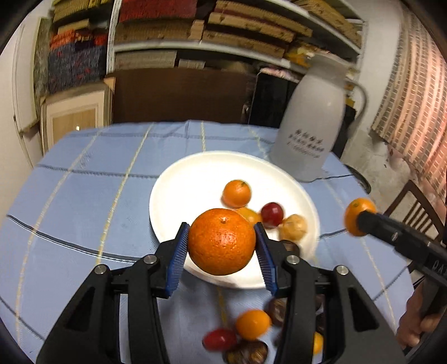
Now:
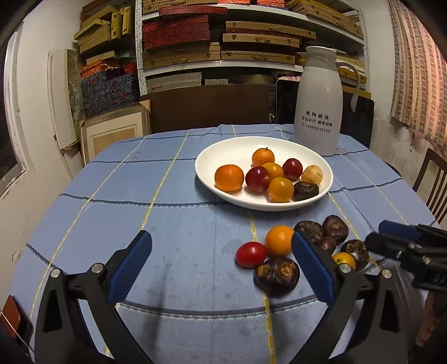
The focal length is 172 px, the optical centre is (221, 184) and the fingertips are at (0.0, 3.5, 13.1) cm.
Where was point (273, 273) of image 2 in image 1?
[243, 360]
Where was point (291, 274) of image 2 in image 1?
[261, 359]
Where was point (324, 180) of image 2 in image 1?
[308, 237]
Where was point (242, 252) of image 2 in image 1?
[210, 339]
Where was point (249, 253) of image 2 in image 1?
[218, 341]
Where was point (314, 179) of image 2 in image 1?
[297, 237]
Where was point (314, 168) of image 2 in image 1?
[299, 220]
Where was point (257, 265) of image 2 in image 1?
[226, 351]
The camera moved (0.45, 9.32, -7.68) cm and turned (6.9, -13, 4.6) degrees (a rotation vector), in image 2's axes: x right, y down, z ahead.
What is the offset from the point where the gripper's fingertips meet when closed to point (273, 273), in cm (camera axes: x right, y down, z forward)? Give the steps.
Same point in image 1: (243, 360)
Lens distortion: too large to triangulate
Depth by eye ≈ 14.4 cm
Right of the camera ≈ 5.0 cm
Down from the camera ≈ 8.6 cm
From the fingertips = (right, down, depth) - fingertips = (5.0, 8.6, 14.4) - (0.0, 3.5, 13.1) = (5.0, 5.1, 1.3) cm
Would closing now pinch that exact spot? no
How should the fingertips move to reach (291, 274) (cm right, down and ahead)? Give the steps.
Same point in image 1: (261, 359)
Lens distortion: too large to triangulate
Depth by eye ≈ 14.3 cm
Right of the camera ≈ 6.9 cm
Down from the camera ≈ 8.9 cm
From the fingertips = (right, down, depth) - fingertips = (6.9, 8.9, 14.3) - (0.0, 3.5, 13.1) = (6.9, 5.4, 1.2) cm
Would closing now pinch that exact spot? no
